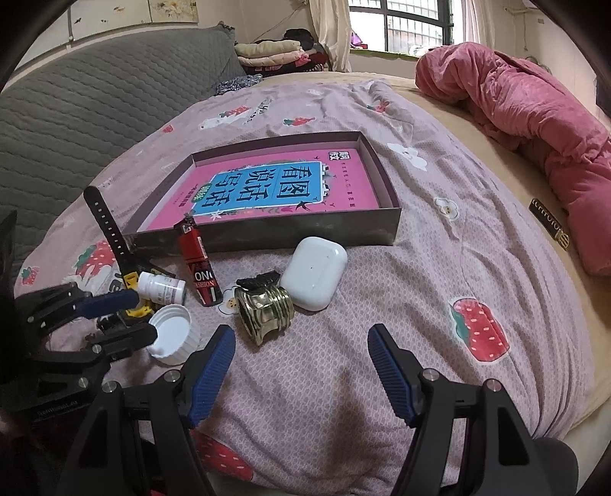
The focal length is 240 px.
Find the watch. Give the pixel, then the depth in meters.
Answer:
[109, 225], 0.161 meters

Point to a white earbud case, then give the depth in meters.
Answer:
(315,271), 0.181 meters

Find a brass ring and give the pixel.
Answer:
(264,311)

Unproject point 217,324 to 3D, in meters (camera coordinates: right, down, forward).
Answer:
(-0.071, 0.048, 0.181)

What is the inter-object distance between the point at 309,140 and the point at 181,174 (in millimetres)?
221

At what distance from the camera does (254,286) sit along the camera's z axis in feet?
0.574

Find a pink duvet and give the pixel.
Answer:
[535, 126]

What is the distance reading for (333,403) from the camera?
128mm

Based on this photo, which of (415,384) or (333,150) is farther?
(333,150)

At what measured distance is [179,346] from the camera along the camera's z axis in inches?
5.85

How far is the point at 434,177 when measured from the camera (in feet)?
0.910

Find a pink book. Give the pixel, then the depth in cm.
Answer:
(267,187), 28.2 cm

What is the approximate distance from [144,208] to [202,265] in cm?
16.6

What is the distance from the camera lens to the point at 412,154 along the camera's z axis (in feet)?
1.123

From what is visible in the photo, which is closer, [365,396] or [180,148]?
[365,396]

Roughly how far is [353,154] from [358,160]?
0.027 meters

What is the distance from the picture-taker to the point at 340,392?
0.133m

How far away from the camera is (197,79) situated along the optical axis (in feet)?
2.882

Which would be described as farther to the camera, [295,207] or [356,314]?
[295,207]

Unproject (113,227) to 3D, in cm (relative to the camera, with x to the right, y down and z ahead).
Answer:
(-17.9, -3.7, 16.6)

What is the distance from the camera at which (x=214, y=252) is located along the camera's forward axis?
228 millimetres

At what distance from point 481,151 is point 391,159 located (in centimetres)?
30.6
